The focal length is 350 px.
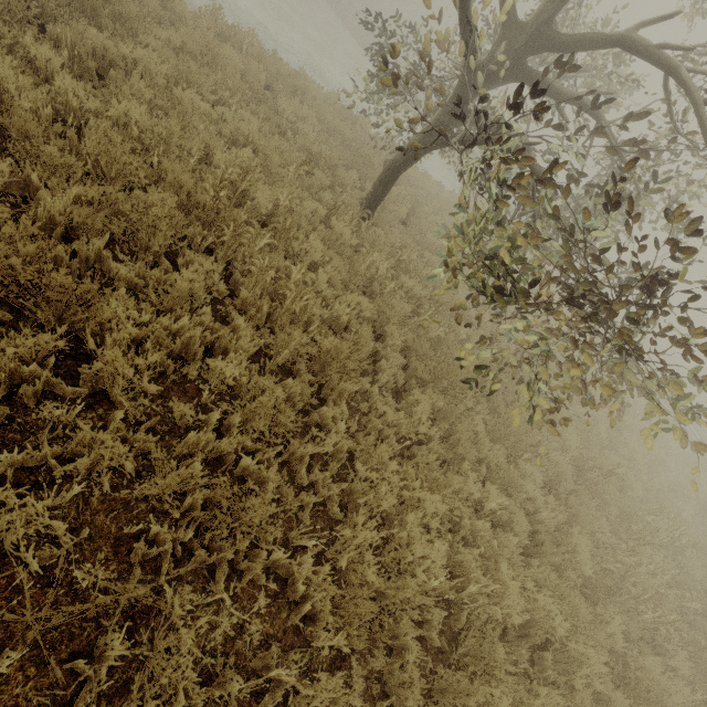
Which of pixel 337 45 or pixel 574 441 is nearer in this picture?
pixel 574 441

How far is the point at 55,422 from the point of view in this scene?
109 inches

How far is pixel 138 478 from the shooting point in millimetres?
2889

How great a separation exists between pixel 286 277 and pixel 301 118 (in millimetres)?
6850

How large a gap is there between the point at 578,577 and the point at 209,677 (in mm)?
5737

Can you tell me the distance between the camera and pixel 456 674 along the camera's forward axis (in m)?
3.25

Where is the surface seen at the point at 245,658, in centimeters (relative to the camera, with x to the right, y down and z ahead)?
(-81, 230, 266)

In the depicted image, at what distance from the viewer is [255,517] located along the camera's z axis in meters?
3.12

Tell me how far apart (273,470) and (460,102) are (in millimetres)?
4289

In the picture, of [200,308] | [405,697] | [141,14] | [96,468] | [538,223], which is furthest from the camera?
[141,14]

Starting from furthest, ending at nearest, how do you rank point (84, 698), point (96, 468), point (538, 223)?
point (538, 223)
point (96, 468)
point (84, 698)

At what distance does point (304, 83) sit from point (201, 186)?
7953 millimetres

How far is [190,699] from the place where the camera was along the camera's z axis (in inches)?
85.9

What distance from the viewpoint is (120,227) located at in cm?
382

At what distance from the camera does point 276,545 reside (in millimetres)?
3109

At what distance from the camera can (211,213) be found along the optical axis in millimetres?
4672

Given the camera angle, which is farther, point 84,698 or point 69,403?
point 69,403

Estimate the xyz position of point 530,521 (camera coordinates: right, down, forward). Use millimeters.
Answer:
(2880, 2737, 5742)

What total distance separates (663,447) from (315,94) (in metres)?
16.5

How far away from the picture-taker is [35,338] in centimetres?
255

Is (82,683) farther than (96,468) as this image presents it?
No

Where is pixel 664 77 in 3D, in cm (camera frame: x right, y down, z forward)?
(432, -383, 491)
